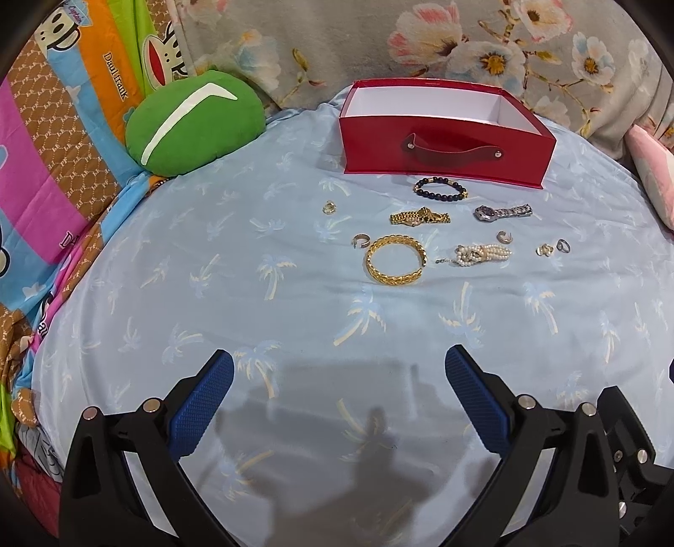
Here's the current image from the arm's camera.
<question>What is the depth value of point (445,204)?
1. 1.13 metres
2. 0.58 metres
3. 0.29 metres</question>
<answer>3</answer>
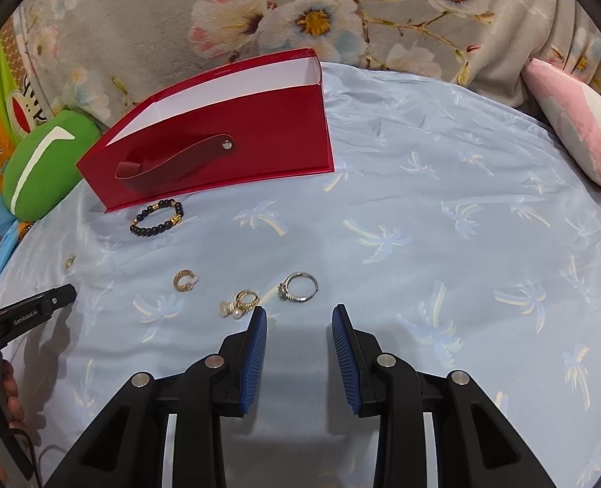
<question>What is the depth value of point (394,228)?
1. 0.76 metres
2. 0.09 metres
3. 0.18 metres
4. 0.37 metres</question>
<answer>3</answer>
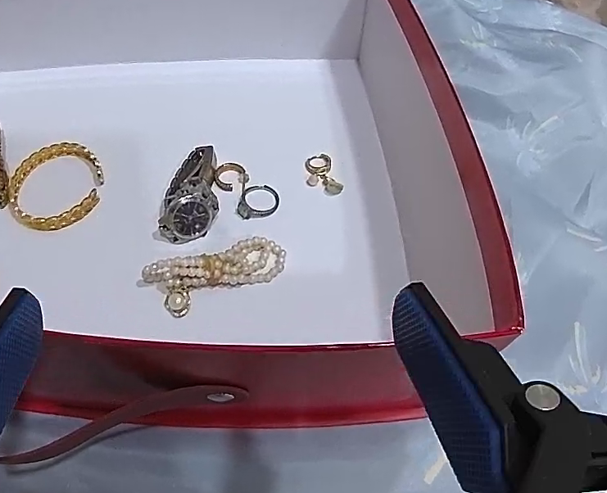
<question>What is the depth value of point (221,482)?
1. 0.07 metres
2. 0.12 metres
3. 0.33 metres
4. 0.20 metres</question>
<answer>4</answer>
